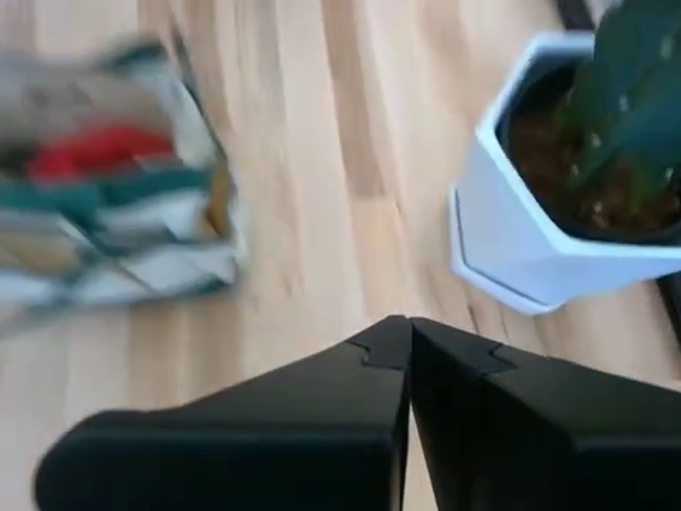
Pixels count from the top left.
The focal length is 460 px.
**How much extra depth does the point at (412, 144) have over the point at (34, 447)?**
7.0 centimetres

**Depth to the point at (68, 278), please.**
25.8 centimetres

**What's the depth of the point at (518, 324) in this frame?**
33.8 centimetres

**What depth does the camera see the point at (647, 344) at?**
32.9 centimetres

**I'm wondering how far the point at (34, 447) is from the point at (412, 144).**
35.9 centimetres

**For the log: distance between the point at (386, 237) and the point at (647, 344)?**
21.1 centimetres

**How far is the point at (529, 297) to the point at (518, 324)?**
2.9 centimetres

